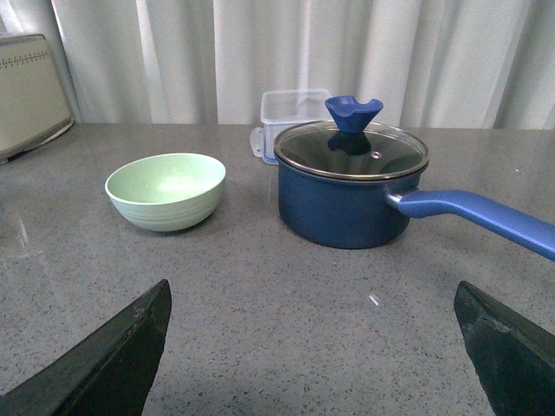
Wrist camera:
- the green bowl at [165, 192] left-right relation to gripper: Left
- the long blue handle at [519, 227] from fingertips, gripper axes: Right 161mm, down 60mm, forward 128mm
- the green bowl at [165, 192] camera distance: 452mm
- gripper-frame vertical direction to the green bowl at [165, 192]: Down
